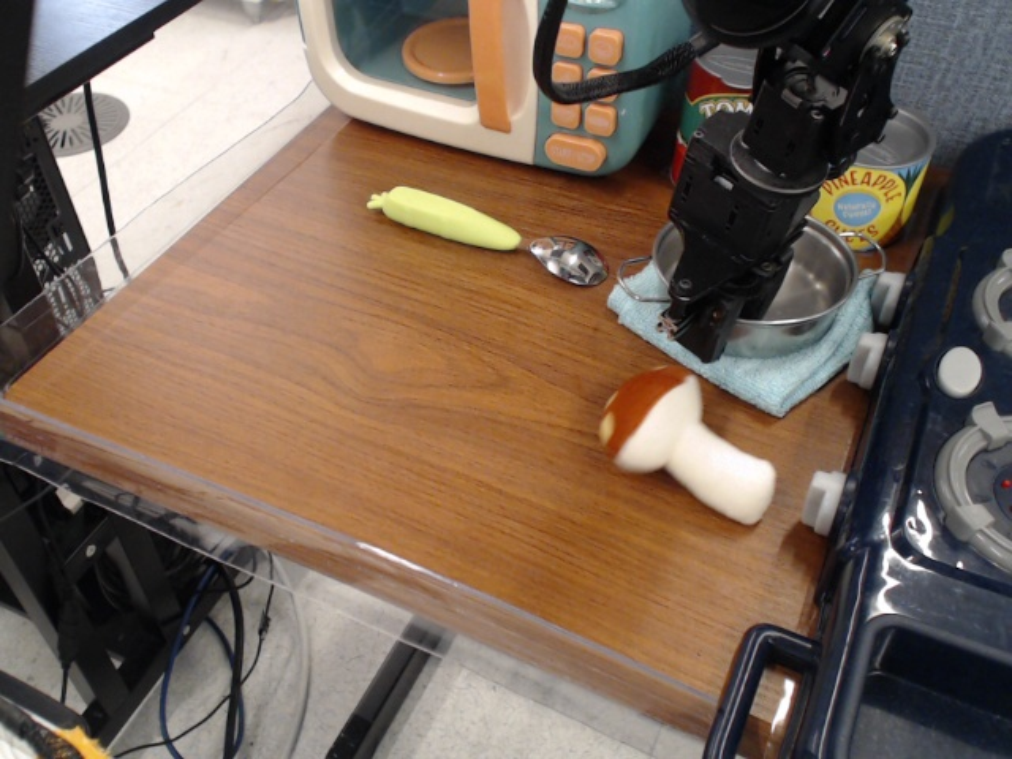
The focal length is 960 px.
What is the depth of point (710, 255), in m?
0.42
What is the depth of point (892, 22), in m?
0.33
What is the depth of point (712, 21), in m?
0.28
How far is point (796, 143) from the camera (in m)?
0.37
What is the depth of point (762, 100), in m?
0.37
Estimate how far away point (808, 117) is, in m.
0.35
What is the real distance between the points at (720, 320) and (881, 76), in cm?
12.3
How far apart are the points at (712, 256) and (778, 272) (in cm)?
4.9
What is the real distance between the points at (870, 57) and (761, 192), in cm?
7.0
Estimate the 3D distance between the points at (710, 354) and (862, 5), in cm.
18.3
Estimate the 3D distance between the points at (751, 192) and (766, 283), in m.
0.08
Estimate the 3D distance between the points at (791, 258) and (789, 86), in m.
0.10
